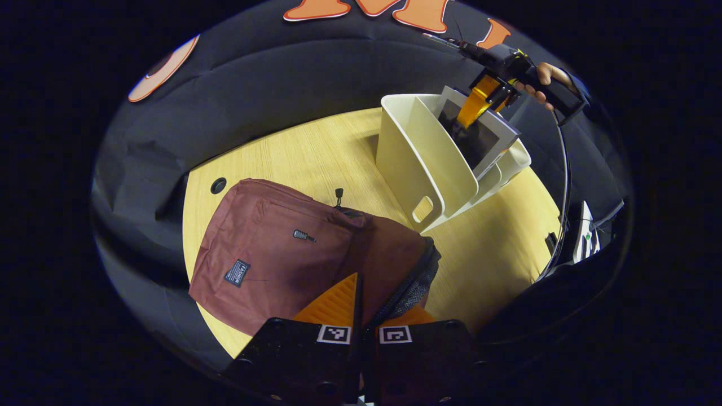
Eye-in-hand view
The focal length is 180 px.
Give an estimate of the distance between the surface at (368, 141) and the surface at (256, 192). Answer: 0.310 m
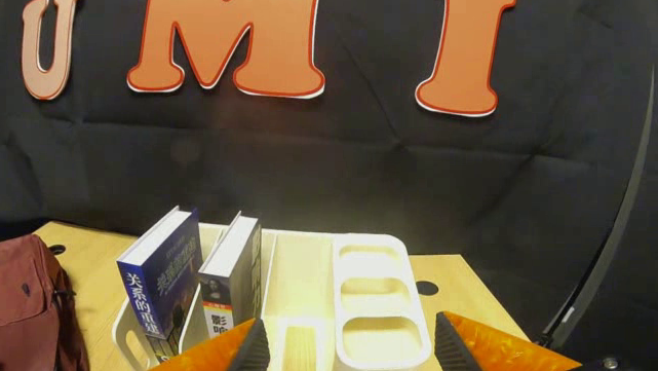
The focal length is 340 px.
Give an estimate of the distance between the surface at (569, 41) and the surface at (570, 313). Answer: 0.847 m
